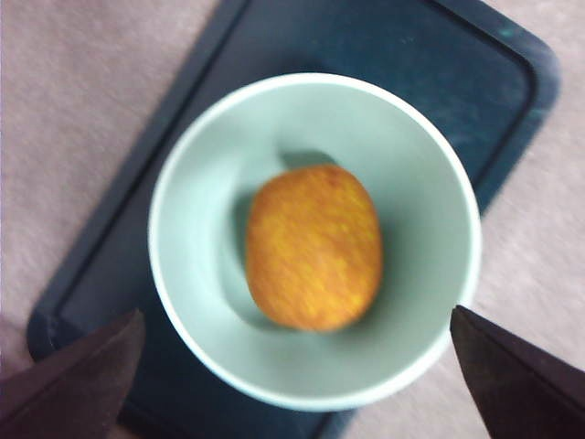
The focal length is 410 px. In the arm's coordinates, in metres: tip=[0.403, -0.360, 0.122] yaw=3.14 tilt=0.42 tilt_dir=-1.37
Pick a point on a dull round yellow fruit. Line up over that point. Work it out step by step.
Dull round yellow fruit: pixel (313, 240)
Where the gripper would land: (311, 299)
Error right in the picture ≈ 0.001 m
Error up in the picture ≈ 0.024 m
Picture right, in the arm's axes = (cos(yaw), sin(yaw)) = (cos(3.14), sin(3.14)) = (-1.000, 0.002)
Picture up, in the arm's axes = (-sin(yaw), cos(yaw)) = (-0.002, -1.000)
Move = error right × picture right + error up × picture up = 0.001 × (-1.000, 0.002) + 0.024 × (-0.002, -1.000) = (-0.001, -0.024) m
Target = tip + move = (0.403, -0.360) + (-0.001, -0.024) = (0.402, -0.384) m
Distance to move = √((-0.001)² + (-0.024)²) = 0.024 m
Lined up to begin with (within 0.02 m)? 0.024 ≥ 0.02, so no
